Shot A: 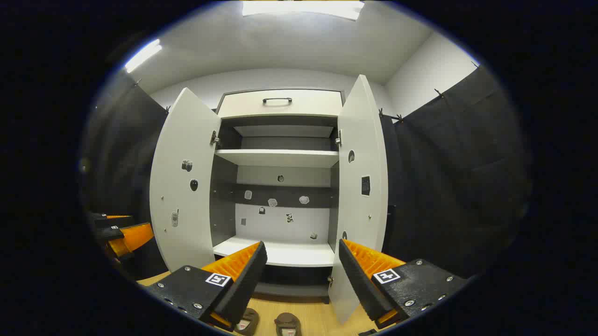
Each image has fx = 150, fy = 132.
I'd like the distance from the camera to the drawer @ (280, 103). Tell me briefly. Maybe 21.2 inches.
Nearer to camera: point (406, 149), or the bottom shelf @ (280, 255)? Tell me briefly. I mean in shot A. I'd say the bottom shelf @ (280, 255).
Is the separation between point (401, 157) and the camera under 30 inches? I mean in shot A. No.
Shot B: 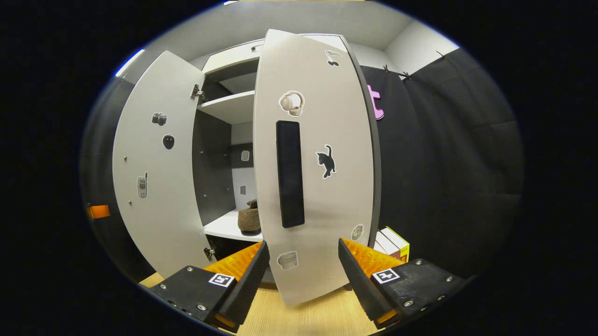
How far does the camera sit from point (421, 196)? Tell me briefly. Somewhere near 29.7 inches.
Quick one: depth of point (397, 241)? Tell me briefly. It's about 14.2 inches away.
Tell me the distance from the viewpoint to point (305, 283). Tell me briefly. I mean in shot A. The camera is 20.0 inches from point (305, 283).
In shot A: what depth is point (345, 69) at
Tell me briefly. 62.3 inches, roughly.
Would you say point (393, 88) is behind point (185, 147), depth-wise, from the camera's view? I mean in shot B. Yes.
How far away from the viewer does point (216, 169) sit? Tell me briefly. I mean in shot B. 21.0 inches, roughly.
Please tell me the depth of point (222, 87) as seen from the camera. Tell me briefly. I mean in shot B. Estimated at 19.5 inches.
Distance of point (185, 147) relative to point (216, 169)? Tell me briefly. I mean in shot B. Close to 8.1 inches.
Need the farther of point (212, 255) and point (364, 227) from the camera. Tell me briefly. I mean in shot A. I'd go with point (212, 255).
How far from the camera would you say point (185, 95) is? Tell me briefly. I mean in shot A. 10.6 inches, roughly.
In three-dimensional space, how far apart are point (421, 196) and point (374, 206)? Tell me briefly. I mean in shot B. Somewhere around 30.4 inches.
